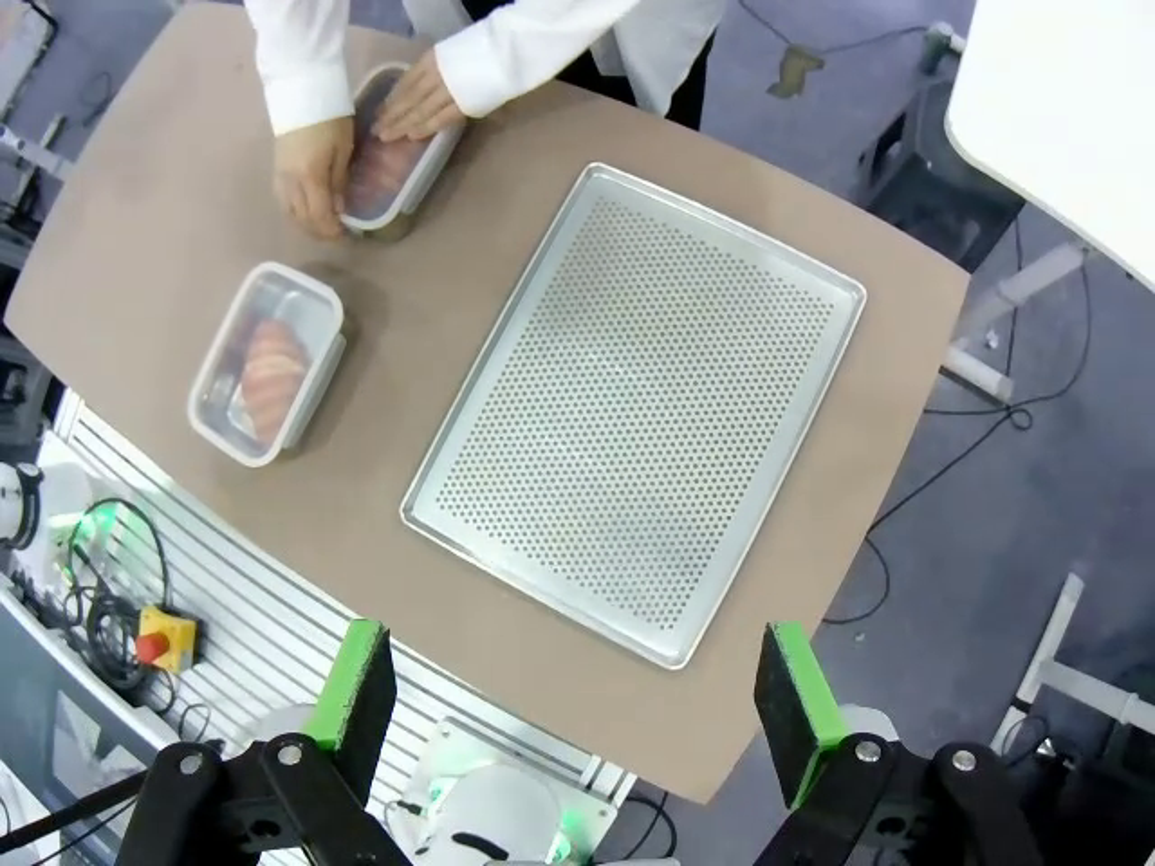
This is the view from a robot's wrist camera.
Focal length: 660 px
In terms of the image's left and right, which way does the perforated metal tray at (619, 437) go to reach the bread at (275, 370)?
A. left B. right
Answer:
A
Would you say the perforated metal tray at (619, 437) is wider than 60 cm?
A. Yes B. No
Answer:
B
